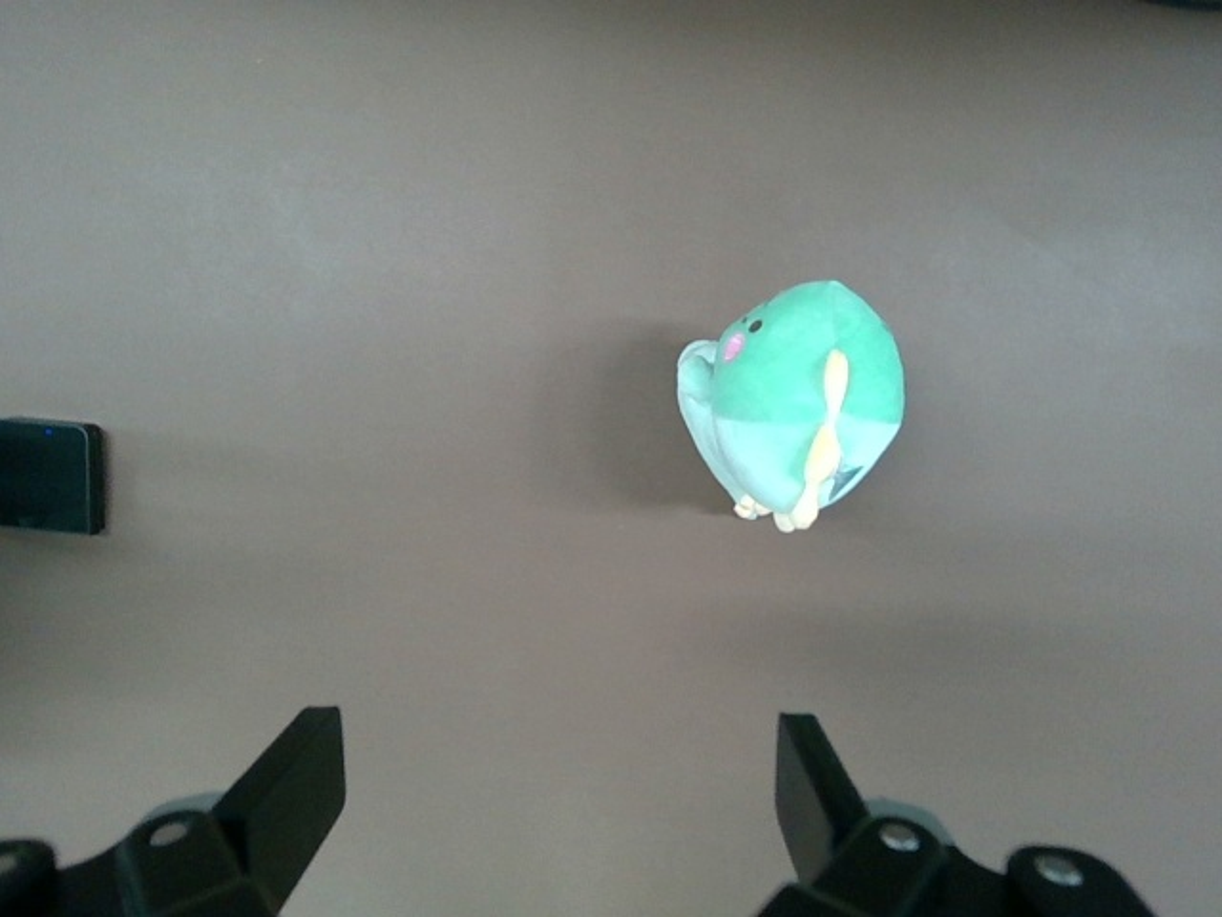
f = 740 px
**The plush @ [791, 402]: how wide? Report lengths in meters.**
About 0.109 m.

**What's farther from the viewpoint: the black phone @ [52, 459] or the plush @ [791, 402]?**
The black phone.

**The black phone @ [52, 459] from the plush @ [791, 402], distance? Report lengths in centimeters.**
About 53.3 cm.

